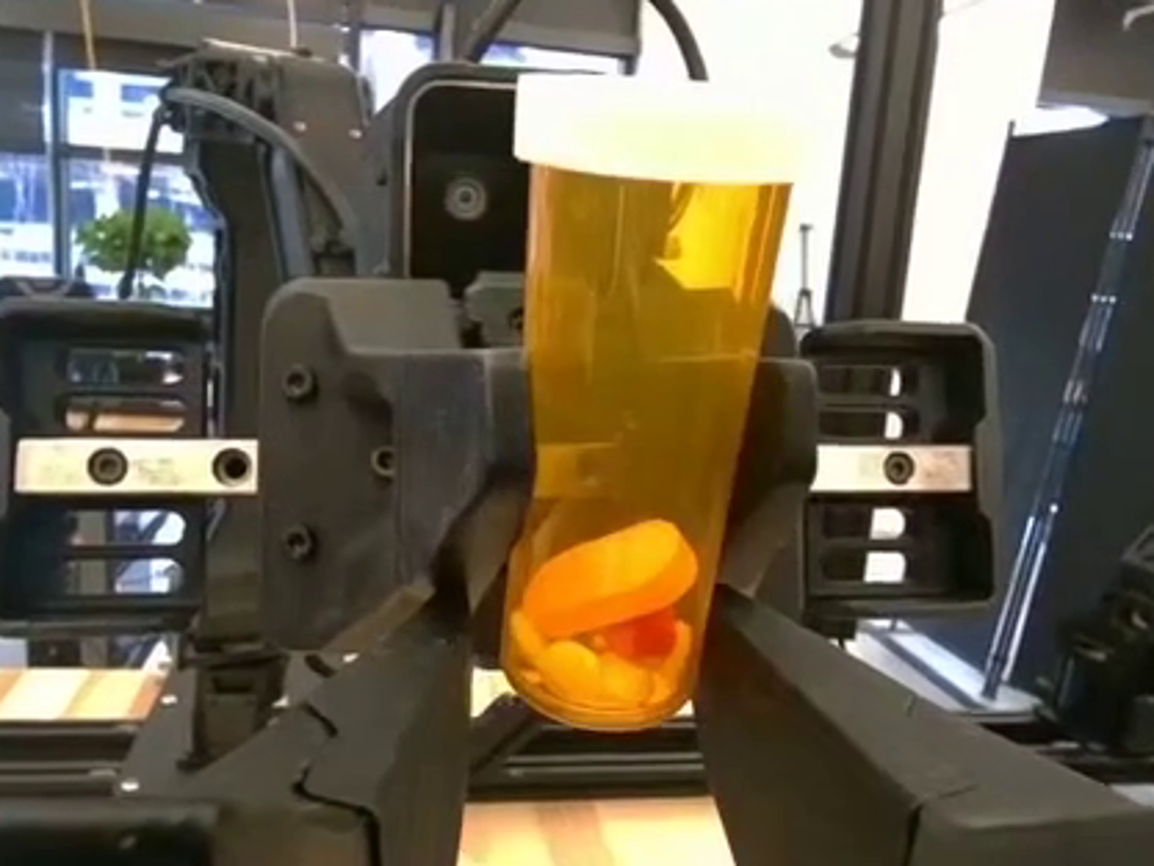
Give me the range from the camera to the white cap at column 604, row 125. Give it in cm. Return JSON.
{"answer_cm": 7.4}
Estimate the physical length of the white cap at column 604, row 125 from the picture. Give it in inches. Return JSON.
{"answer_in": 1.0}
